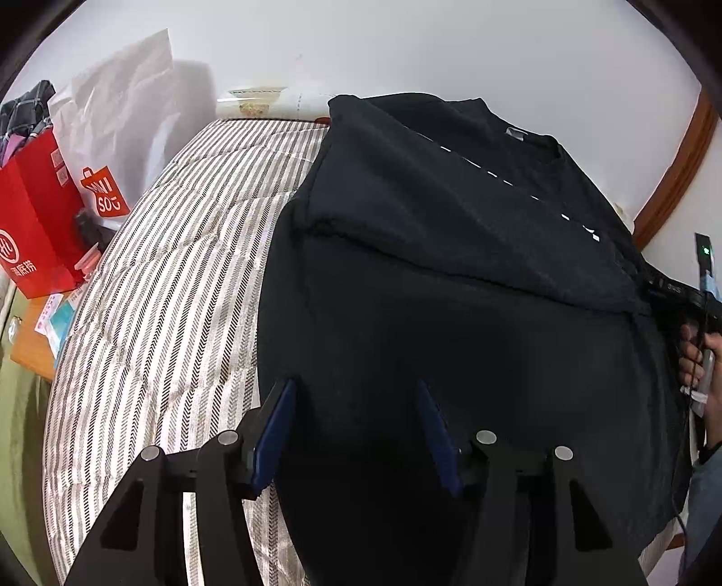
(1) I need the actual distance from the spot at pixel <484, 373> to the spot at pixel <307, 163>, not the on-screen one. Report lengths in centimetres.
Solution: About 24.1 cm.
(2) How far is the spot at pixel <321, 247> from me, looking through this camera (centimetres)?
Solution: About 16.4 cm.
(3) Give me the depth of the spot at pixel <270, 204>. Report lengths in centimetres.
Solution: About 20.1 cm.
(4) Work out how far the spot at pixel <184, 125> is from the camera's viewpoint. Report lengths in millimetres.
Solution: About 274 mm.
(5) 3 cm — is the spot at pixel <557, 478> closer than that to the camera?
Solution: Nope.
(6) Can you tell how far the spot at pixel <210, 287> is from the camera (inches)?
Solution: About 6.0 in.
